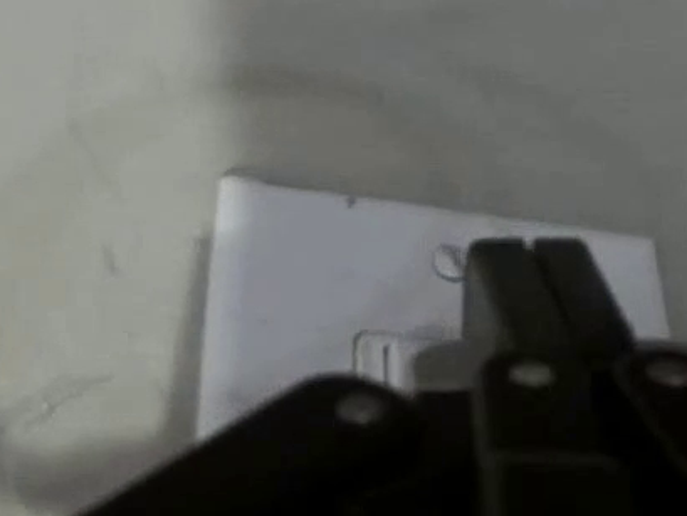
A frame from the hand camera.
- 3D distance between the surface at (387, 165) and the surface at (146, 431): 0.068 metres
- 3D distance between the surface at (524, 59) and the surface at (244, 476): 0.155 metres
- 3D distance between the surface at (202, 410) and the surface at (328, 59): 0.078 metres
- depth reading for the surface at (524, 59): 0.245 metres
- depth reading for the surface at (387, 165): 0.226 metres
